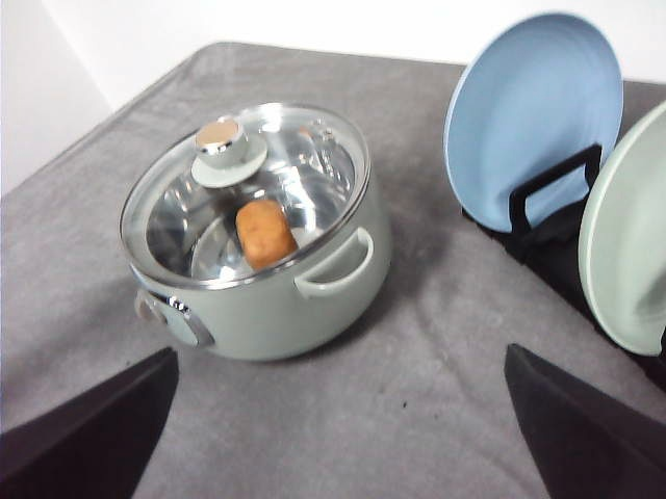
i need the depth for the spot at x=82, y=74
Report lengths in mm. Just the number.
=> 1457
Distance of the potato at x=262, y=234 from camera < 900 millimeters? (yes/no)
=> yes
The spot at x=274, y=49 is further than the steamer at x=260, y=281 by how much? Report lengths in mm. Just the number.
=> 575
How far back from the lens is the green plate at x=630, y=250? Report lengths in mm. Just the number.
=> 366
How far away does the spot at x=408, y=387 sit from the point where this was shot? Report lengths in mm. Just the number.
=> 415
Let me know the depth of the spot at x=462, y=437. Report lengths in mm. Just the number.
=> 378
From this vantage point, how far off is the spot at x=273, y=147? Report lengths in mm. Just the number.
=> 490
